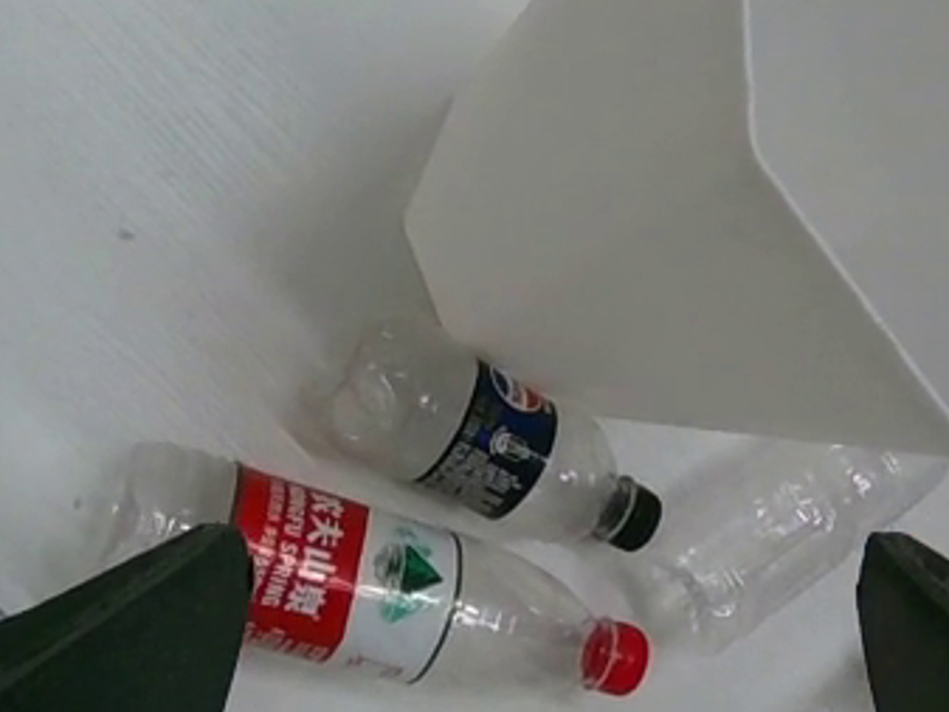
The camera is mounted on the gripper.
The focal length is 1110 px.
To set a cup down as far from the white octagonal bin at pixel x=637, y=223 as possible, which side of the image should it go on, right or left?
left
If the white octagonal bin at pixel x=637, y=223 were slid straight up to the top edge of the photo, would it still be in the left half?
no
